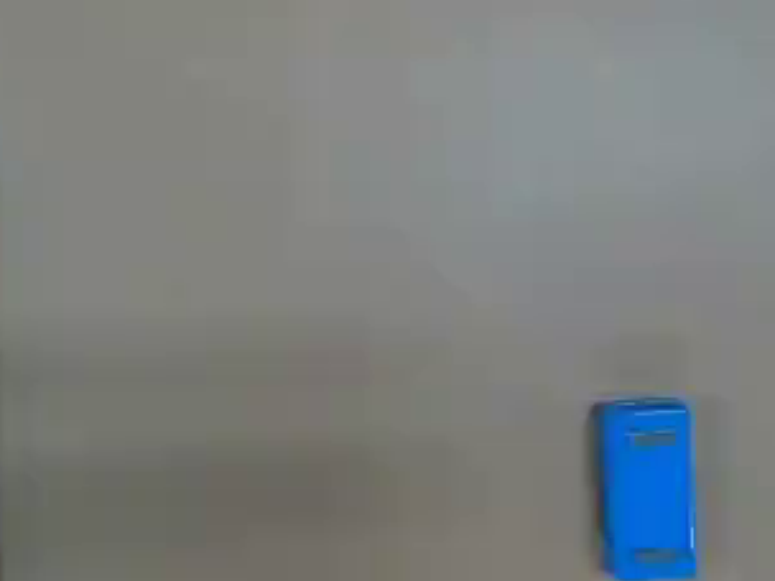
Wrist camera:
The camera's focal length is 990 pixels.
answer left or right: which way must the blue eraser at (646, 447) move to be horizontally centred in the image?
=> Left
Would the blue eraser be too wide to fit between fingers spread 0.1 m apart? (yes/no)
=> No
